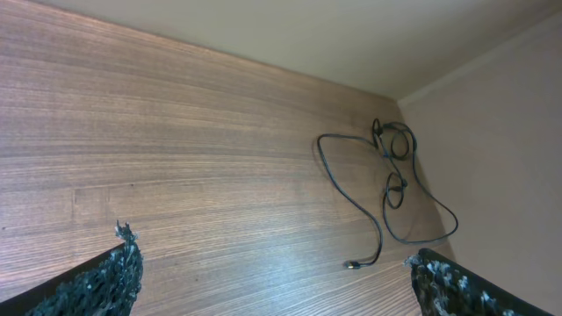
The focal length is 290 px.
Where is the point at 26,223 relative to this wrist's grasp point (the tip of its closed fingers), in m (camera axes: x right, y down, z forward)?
(-0.286, 0.039, 0.222)

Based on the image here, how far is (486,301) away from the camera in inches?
2.53

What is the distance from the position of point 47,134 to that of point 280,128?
39.3cm

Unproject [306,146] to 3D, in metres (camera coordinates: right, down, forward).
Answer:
(0.057, -0.029, 0.647)

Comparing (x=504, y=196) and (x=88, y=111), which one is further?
(x=504, y=196)

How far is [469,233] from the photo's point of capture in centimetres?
84.3

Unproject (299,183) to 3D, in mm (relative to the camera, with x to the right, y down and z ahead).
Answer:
(38, 50, 593)

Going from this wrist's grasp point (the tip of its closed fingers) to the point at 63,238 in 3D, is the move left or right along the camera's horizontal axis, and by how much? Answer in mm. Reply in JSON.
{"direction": "left", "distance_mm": 256}

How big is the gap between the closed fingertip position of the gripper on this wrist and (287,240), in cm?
44.3

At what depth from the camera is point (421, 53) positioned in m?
0.77

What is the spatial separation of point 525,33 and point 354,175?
608mm

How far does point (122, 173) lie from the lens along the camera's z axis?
1.299 ft

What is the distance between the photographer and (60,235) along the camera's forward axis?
1.086ft

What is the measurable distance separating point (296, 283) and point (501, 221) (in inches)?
25.67

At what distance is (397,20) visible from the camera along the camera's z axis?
0.62 metres

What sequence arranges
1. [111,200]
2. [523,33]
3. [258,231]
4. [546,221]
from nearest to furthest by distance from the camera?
1. [111,200]
2. [258,231]
3. [546,221]
4. [523,33]

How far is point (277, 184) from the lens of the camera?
1.822 ft

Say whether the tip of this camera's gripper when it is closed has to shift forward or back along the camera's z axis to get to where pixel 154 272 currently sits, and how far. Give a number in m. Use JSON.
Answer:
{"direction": "forward", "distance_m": 0.280}

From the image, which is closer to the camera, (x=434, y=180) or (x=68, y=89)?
(x=68, y=89)

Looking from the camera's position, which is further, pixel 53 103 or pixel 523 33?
pixel 523 33

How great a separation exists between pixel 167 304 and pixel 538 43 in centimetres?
102.8

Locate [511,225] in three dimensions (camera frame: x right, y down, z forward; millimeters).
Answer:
(627, 181, 767)

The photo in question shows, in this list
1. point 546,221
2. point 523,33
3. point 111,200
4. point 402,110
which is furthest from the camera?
point 402,110

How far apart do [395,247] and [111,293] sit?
2.421 ft

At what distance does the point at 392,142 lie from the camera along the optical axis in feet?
2.92

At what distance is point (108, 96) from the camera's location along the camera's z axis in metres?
0.42

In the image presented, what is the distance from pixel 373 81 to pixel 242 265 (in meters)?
0.67
